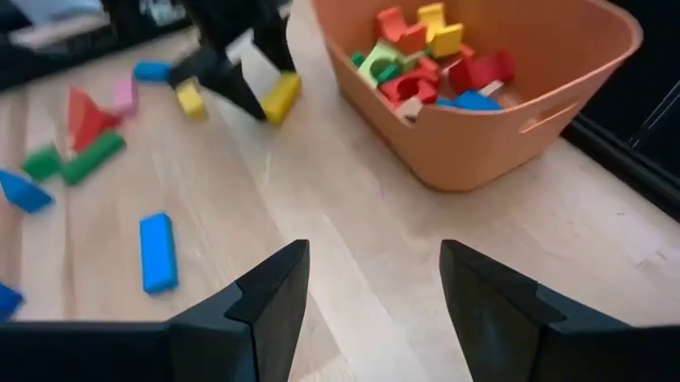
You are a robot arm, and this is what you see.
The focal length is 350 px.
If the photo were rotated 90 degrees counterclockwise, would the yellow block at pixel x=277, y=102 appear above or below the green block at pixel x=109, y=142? above
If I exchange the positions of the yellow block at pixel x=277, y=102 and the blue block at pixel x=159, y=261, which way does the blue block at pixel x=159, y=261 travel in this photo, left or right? right
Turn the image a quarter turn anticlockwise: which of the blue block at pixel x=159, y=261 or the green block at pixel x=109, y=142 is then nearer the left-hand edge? the green block
